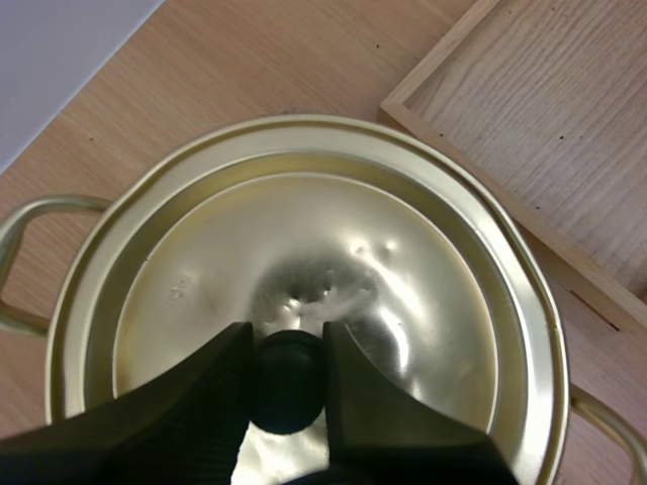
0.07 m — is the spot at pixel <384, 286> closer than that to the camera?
no
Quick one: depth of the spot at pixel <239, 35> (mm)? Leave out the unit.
224
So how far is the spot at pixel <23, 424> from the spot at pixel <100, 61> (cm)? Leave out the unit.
20.9
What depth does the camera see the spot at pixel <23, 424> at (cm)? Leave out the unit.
21.1
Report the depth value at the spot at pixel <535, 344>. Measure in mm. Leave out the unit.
124
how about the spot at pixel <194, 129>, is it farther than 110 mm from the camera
yes
